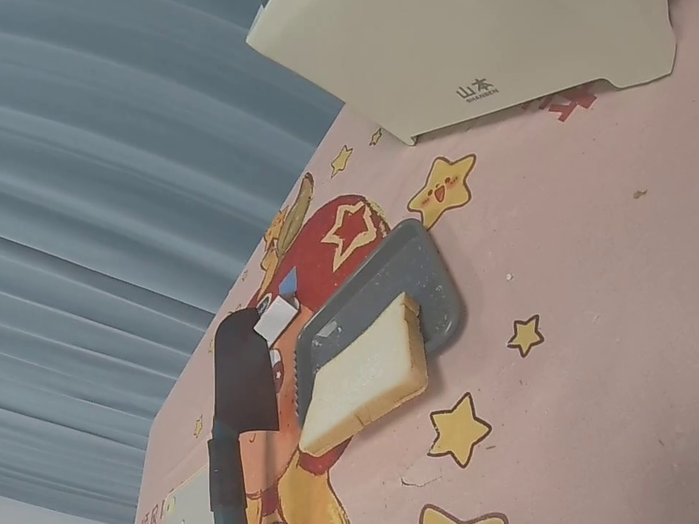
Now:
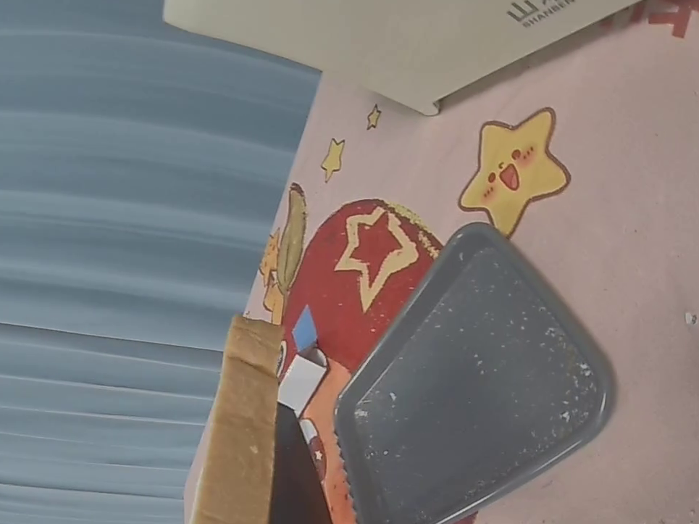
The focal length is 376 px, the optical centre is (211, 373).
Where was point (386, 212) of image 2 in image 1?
[364, 205]
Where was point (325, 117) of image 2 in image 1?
[343, 127]
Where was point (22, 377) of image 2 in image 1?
[18, 297]
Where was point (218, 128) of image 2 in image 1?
[255, 110]
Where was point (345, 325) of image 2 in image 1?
[318, 280]
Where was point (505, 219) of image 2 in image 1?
[429, 219]
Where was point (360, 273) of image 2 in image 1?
[337, 245]
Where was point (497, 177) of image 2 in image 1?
[433, 193]
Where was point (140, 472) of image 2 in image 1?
[107, 413]
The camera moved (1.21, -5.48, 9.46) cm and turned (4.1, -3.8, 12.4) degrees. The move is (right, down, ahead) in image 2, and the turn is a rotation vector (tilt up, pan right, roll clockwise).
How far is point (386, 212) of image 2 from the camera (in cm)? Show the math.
Same point in image 1: (364, 205)
Lens distortion: too large to triangulate
Estimated depth ≈ 22.8 cm
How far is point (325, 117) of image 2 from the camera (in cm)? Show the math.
Same point in image 1: (343, 127)
Lens distortion: too large to triangulate
Estimated depth ≈ 32.4 cm
